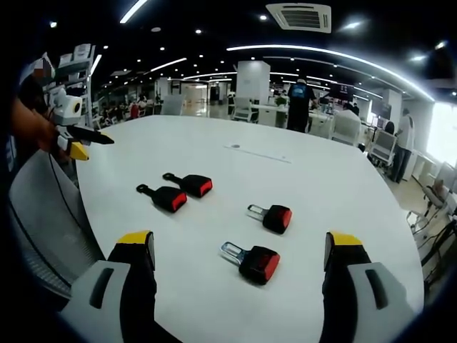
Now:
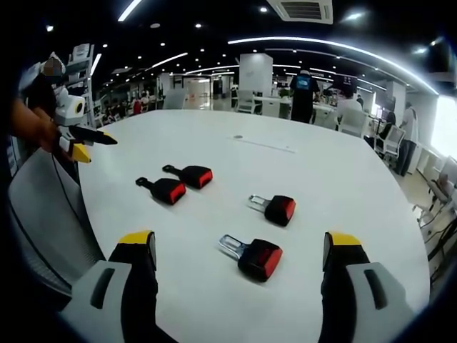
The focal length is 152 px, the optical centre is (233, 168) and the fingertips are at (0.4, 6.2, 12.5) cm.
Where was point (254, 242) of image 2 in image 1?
[254, 249]
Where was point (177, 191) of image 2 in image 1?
[178, 199]
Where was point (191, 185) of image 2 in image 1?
[191, 194]
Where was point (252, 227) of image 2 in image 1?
[251, 235]
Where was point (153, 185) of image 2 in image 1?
[154, 192]
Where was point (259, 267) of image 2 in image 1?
[259, 271]
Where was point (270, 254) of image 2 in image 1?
[269, 259]
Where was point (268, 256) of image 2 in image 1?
[267, 261]
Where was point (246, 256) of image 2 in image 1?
[246, 261]
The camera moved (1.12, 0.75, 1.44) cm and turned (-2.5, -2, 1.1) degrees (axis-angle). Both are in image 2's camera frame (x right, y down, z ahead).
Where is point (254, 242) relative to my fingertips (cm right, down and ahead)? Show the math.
Same point in image 1: (254, 249)
Lens distortion: too large to triangulate
Estimated depth: about 18.9 cm
Right of the camera: about 2.9 cm
Down from the camera: about 10.3 cm
From the fingertips = (right, down, depth) - fingertips = (2.9, 10.3, 18.9) - (0.4, 6.2, 12.5) = (2.5, 4.1, 6.4) cm
Is that point where the fingertips would close? no
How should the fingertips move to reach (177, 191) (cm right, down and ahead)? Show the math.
Same point in image 1: (178, 199)
Lens distortion: small
Corrected for the turn = (178, 199) rotated by (2.5, 2, -1.1) degrees = (185, 193)
Disparity in x = 185 - 177 = 8 px, too small to triangulate
Estimated depth: about 29.4 cm
Right of the camera: about -11.5 cm
Down from the camera: about 4.7 cm
From the fingertips = (right, down, depth) - fingertips = (-11.5, 4.7, 29.4) - (0.4, 6.2, 12.5) = (-11.9, -1.5, 16.9) cm
Is that point where the fingertips would close? no
